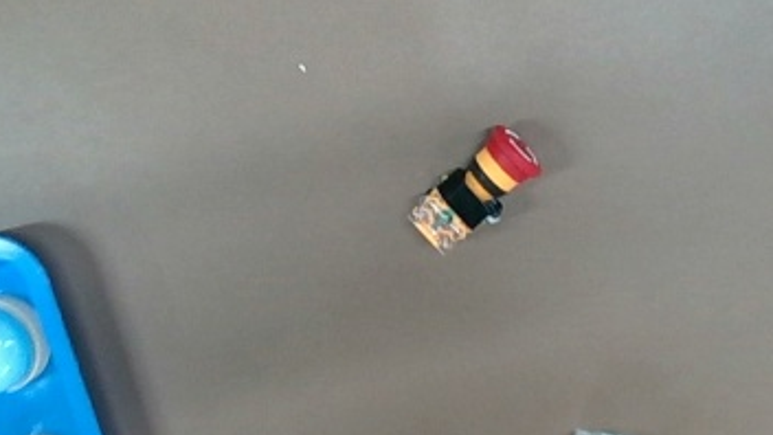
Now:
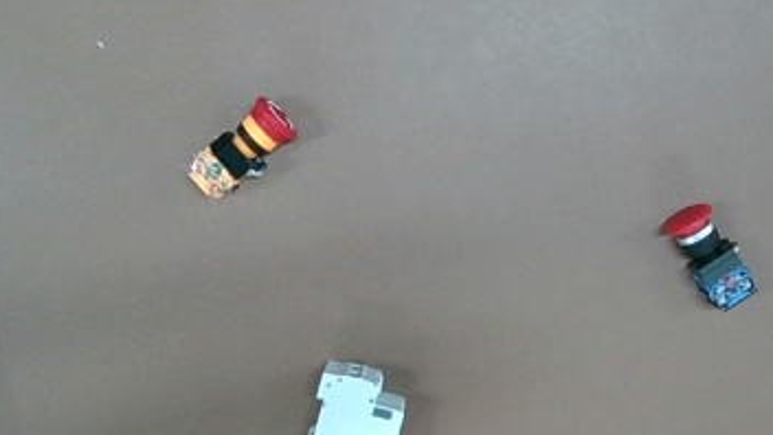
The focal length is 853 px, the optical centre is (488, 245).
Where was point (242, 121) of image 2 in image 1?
[475, 156]
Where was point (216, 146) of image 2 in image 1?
[445, 188]
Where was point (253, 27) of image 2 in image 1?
[484, 37]
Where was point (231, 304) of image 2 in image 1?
[462, 366]
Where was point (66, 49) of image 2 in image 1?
[265, 75]
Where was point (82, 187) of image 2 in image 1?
[288, 236]
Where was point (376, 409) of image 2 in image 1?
out of view
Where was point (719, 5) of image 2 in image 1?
out of view
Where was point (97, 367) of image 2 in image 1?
out of view
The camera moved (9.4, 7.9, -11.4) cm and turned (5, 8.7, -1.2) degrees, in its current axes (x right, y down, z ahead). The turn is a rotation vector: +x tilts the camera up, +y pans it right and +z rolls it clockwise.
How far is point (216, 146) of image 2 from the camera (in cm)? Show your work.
In image 1: (445, 188)
Lens distortion: small
Without the rotation = (445, 188) rotated by (-5, -8.7, 1.2) degrees = (314, 260)
Shift in y = 260 - 146 = 114 px
Pixels from centre = 260 - 245 = 15 px
Depth = (focal length * move down - pixels from centre * move ahead) / shift = (853 * 7.9 - 15 * (-11.4)) / 114 = (6738.7 - (-171)) / 114 = 6909.7 / 114 = 60.6 cm
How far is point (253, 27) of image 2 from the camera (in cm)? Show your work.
In image 1: (484, 37)
Lens distortion: small
Without the rotation = (484, 37) rotated by (-5, -8.7, 1.2) degrees = (358, 111)
Shift in x = 358 - 253 = 105 px
Pixels from centre = 358 - 488 = -130 px
Depth = (focal length * move right - pixels from centre * move ahead) / shift = (853 * 9.4 - (-130) * (-11.4)) / 105 = (8018.2 - 1482) / 105 = 6536.2 / 105 = 62.2 cm
